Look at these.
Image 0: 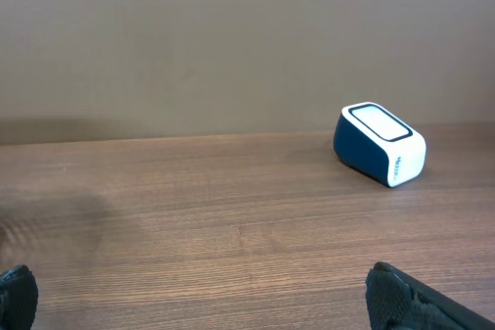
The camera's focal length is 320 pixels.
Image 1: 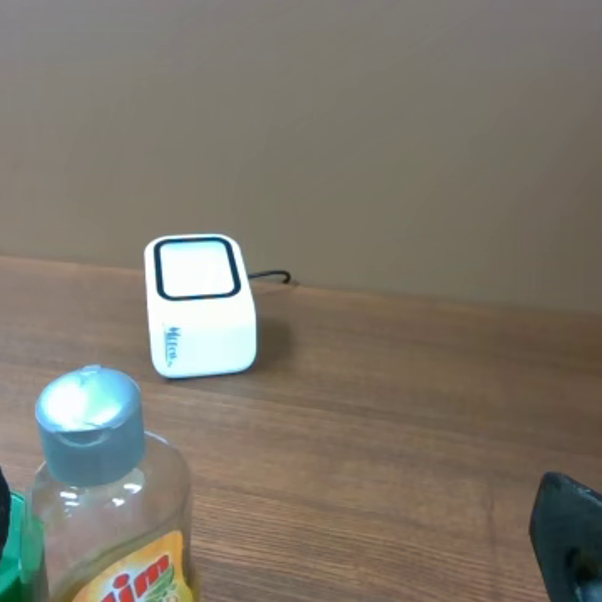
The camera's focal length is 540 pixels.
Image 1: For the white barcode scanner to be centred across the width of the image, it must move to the right.
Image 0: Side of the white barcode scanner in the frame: right.
